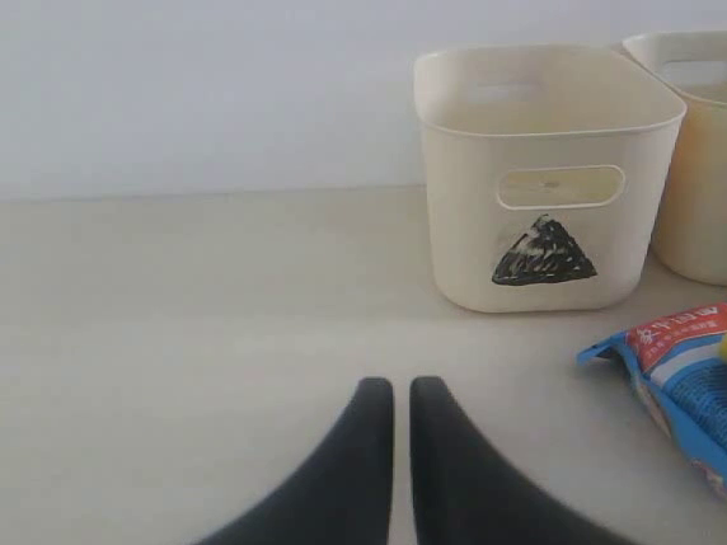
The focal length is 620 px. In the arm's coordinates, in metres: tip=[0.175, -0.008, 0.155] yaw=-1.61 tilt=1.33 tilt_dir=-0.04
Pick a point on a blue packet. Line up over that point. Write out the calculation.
Blue packet: at (725, 407)
Spot straight below the gripper: below the picture
Offset right in the picture ≈ 0.153 m
Offset up in the picture ≈ 0.138 m
Picture right, in the arm's axes = (cos(yaw), sin(yaw)) = (cos(-1.61), sin(-1.61)) = (-0.039, -0.999)
Picture up, in the arm's axes = (-sin(yaw), cos(yaw)) = (0.999, -0.039)
Move = offset right × picture right + offset up × picture up = 0.153 × (-0.039, -0.999) + 0.138 × (0.999, -0.039) = (0.132, -0.158) m
Target = tip + move = (0.175, -0.008) + (0.132, -0.158) = (0.307, -0.166) m
Distance to move = √(0.132² + (-0.158)²) = 0.206 m
Lined up before moving (within 0.02 m)? 0.206 ≥ 0.02, so no
